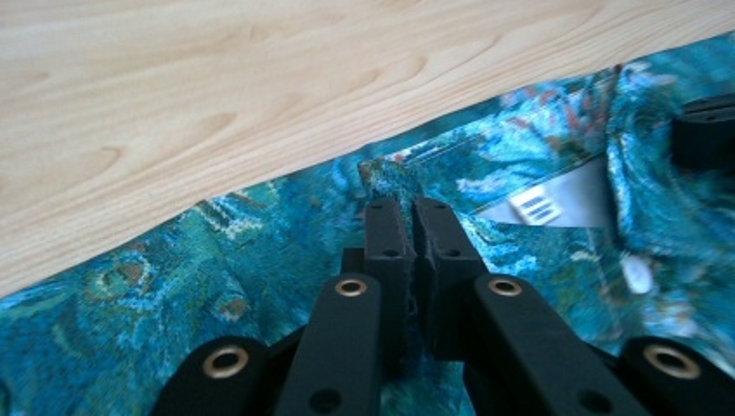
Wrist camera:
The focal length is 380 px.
**Question:** The surface at (x=345, y=245) and the surface at (x=456, y=345): which is further from the camera?
**Answer:** The surface at (x=345, y=245)

**Question:** What distance separates the surface at (x=685, y=189) from the camera?
**Answer:** 165 millimeters

**Question:** depth of the shirt @ (x=260, y=252)
**Answer:** 108 millimeters

**Question:** Tell me whether the white collar label @ (x=536, y=205) is closer to the camera than the surface at (x=455, y=113). Yes or no?
**Answer:** Yes

**Question:** Tell me how far into the scene the surface at (x=453, y=342) sits, measured from the camera.
**Answer:** 79 millimeters

**Question:** Length of the straight line joining the surface at (x=456, y=345) and the shirt @ (x=260, y=252)?
**Answer:** 60 millimeters

